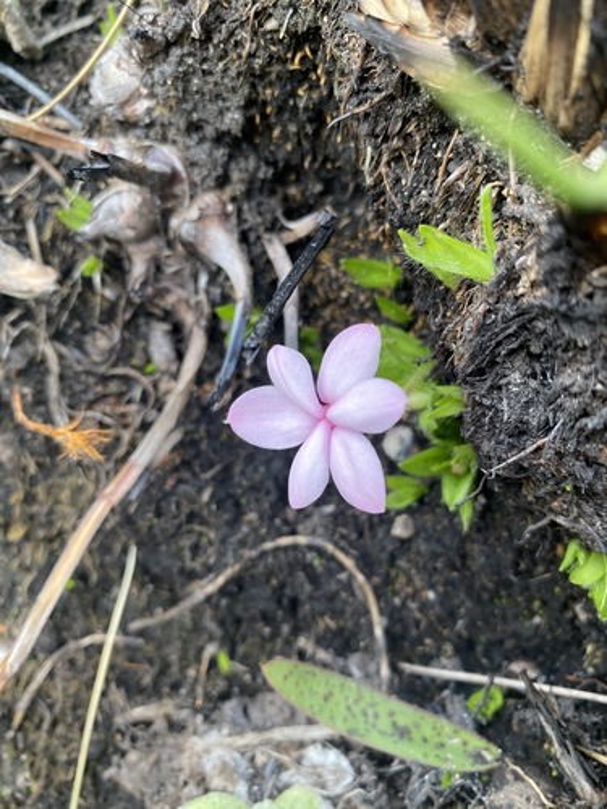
A straight line from the pink flower seen at x=326, y=418 to the green leaf seen at x=379, y=719 would be 6.3 centimetres long.
The camera's distance to the pink flower comes out to 17.6 centimetres.
The estimated distance from the dry stick seen at x=267, y=547 to the flower petal seen at x=269, y=419 is 5.4 centimetres.
Given the dry stick seen at x=267, y=547 and the flower petal seen at x=269, y=419, the farther one from the lens is the dry stick.
